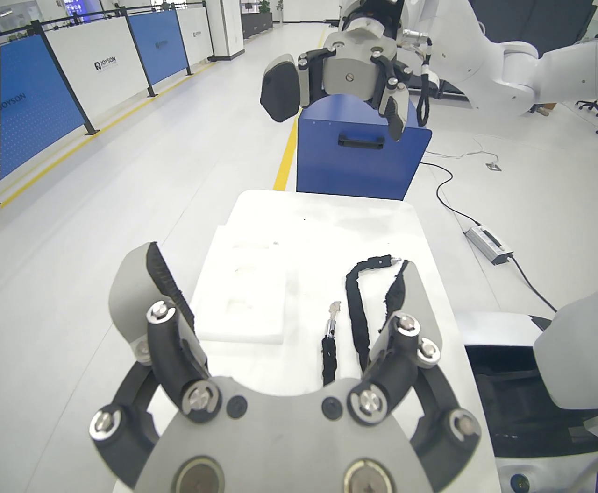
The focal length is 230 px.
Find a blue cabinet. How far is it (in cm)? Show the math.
Position in the image: (359, 154)
Opposite edges: (298, 141), (424, 152)
Size in the image = sqrt((424 - 298)^2 + (152 - 141)^2) = 126 px
Real size ≈ 40.3 cm
Distance from the camera = focal length * real size / size in the image = 230 * 40.3 / 126 = 73.6 cm
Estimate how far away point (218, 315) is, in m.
0.463
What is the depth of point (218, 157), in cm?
218.6
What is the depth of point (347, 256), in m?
0.603
